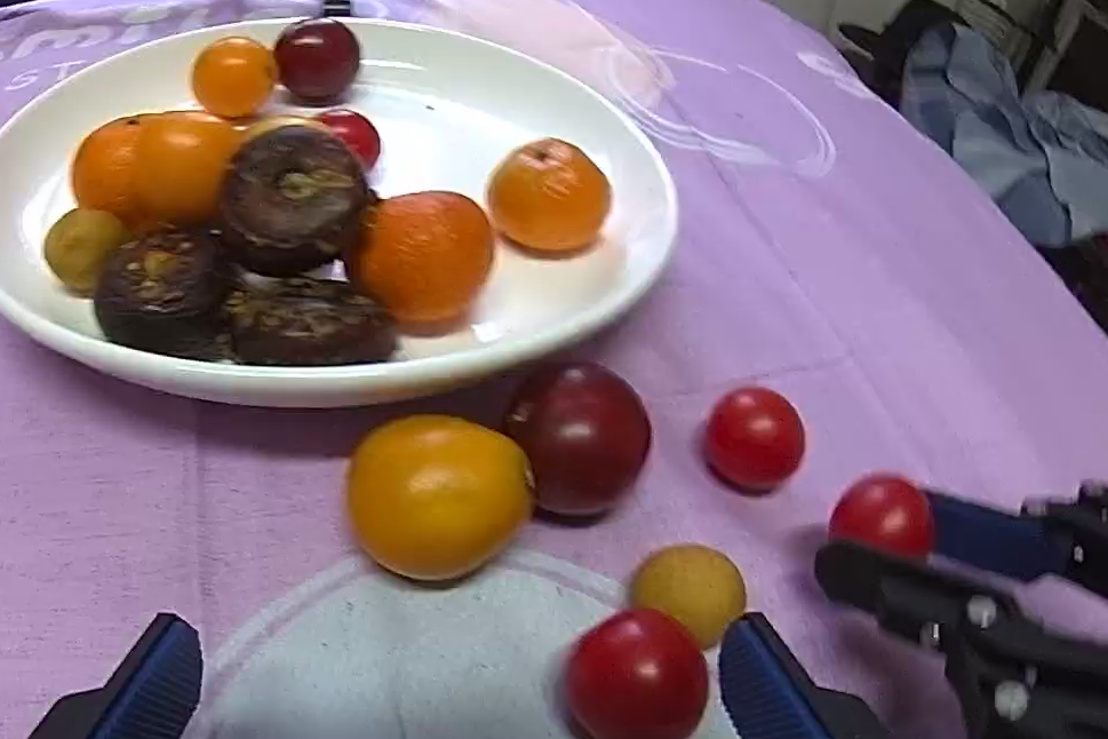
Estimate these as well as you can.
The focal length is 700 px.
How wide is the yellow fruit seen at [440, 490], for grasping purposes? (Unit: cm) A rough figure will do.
Just about 4 centimetres.
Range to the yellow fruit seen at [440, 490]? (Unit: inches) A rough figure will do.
6 inches or so.
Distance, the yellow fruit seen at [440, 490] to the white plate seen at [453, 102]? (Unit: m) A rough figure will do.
roughly 0.23 metres
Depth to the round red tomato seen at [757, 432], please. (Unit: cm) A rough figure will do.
19 centimetres from the camera.
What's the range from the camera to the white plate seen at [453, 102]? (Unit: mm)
It's 309 millimetres away.
